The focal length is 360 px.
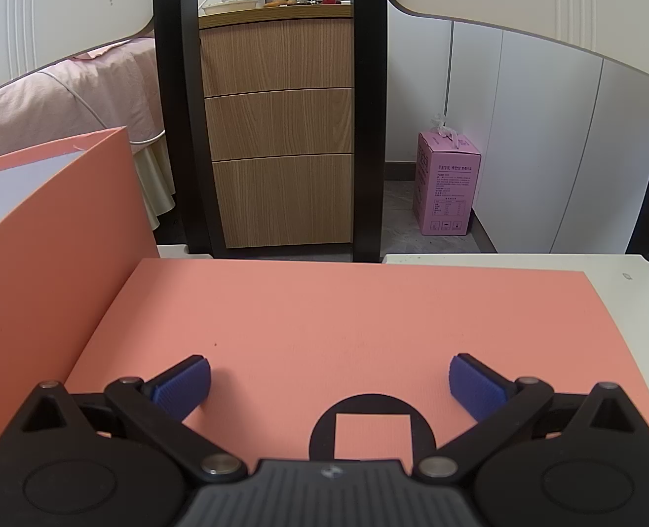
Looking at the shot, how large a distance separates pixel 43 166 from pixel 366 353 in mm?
280

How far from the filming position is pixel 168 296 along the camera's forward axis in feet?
0.666

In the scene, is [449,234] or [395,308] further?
[449,234]

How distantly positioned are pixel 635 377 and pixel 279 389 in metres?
0.189

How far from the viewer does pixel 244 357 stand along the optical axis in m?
0.167

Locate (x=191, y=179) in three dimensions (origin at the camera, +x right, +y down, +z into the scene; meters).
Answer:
(-0.102, -0.064, 0.265)

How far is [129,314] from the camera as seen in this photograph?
0.190 metres

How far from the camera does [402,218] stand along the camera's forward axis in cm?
109.0

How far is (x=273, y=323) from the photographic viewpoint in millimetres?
185

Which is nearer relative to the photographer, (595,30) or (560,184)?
(595,30)

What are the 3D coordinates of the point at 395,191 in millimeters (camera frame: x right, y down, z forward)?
(238, -243, 1209)

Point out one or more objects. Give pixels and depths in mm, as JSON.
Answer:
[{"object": "pink carton", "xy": [447, 185], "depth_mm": 916}]

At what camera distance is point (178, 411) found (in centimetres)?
10.2

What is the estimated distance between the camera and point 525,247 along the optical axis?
0.662m

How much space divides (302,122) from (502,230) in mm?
502

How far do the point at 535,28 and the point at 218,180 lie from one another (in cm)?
70.9

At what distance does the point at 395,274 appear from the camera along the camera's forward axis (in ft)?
0.707
